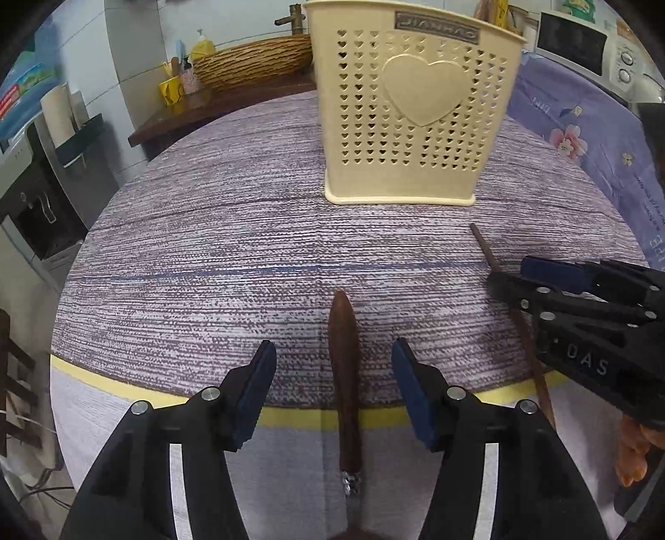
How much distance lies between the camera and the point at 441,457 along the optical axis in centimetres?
9.1

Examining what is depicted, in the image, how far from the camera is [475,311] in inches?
5.43

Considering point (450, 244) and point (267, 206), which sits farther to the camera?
point (267, 206)

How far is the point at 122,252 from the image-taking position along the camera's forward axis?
0.613 feet

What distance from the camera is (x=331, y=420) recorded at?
108 millimetres

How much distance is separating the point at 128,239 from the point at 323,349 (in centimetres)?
22.2

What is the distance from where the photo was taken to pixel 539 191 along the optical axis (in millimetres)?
214

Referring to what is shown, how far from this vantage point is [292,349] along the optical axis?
5.17 inches

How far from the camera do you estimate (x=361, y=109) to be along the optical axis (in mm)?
137

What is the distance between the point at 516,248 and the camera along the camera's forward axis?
16.7 cm

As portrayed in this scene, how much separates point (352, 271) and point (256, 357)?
0.084 m

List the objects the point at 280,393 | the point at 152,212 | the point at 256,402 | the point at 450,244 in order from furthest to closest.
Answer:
1. the point at 152,212
2. the point at 450,244
3. the point at 280,393
4. the point at 256,402

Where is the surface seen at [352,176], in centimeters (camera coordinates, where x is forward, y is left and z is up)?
(18.3, -1.5, 6.9)

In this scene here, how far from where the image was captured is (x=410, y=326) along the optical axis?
13.5 centimetres

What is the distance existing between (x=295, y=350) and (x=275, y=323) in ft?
0.066

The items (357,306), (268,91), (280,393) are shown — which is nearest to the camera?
(280,393)

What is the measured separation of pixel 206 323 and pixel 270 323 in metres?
0.042

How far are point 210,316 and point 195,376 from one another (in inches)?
1.53

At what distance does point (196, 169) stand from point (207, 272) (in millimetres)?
172

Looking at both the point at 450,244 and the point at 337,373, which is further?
the point at 450,244

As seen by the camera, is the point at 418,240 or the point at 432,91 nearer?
the point at 432,91

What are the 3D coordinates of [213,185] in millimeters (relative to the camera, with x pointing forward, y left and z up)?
(234, 122, 87)

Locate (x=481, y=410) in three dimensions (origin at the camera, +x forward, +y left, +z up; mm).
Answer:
(62, -47, -44)
